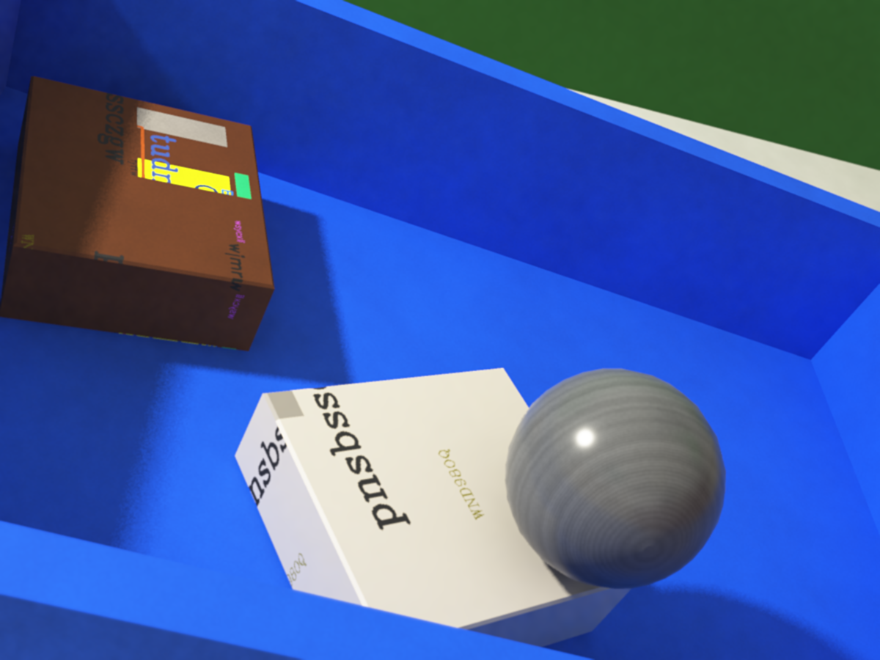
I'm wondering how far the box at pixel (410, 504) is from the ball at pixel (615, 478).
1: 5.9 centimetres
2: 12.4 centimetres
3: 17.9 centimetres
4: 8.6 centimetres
1
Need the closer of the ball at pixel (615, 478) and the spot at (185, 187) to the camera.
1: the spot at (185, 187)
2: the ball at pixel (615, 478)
2
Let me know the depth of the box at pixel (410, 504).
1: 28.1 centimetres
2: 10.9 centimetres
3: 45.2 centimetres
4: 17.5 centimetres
1
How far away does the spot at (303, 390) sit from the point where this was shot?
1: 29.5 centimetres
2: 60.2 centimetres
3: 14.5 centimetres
1
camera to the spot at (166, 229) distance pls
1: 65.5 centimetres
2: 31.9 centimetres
2
